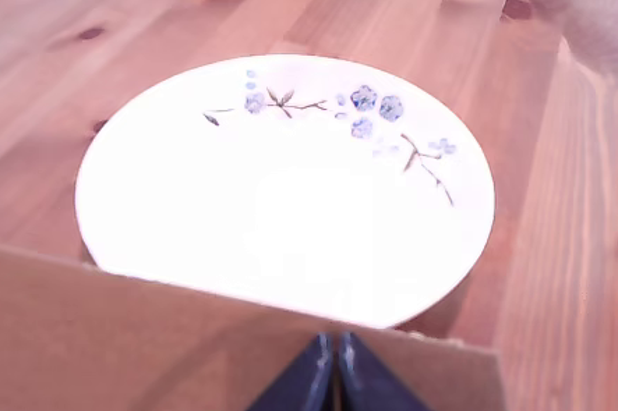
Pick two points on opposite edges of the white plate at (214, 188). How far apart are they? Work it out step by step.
Physical size ≈ 19.6 cm
Edges: (95, 138), (491, 221)
Apparent size = √((491 − 95)² + (221 − 138)²) = 405 px
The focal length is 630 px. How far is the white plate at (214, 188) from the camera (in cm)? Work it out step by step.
Depth = focal length × physical size / apparent size = 630 × 19.6 / 405 = 30.5 cm
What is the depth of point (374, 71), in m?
0.36
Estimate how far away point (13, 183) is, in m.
0.34
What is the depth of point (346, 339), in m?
0.13
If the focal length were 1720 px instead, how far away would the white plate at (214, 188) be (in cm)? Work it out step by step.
Depth = focal length × physical size / apparent size = 1720 × 19.6 / 405 = 83.2 cm
